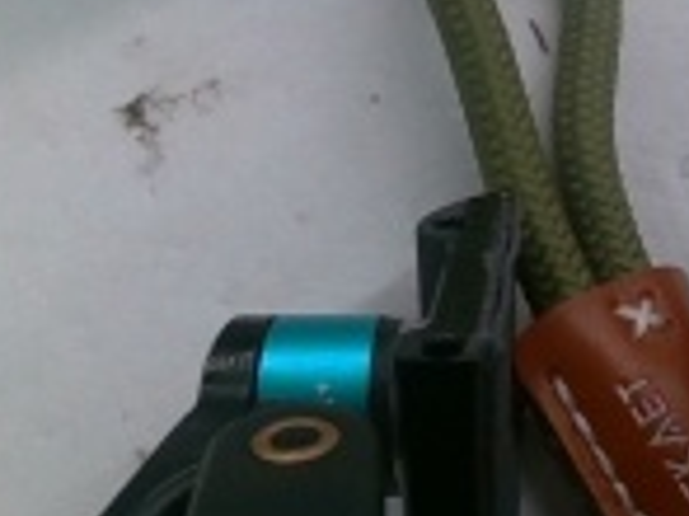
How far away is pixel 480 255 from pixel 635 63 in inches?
2.06

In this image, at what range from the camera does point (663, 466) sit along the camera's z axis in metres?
0.087

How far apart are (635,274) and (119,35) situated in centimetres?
8.0

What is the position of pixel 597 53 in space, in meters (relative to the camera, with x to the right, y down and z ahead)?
(0.030, -0.025, 0.119)

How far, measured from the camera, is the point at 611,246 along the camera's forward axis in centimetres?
9.8

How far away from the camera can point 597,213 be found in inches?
3.92

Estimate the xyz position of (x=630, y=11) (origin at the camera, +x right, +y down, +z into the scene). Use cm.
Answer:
(3.7, -3.2, 12.9)

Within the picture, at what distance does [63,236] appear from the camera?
12.9 cm

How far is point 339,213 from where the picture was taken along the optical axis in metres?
0.123

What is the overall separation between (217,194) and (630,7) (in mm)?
58

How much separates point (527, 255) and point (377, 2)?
52mm

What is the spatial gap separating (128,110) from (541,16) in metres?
0.054

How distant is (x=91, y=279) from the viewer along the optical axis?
12.6 centimetres

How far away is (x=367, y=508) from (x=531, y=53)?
3.17 inches

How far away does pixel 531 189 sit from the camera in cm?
10.1

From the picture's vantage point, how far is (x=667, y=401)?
0.086 metres

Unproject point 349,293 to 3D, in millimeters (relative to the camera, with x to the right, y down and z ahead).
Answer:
(1, 4, 119)

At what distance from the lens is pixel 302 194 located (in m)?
0.126
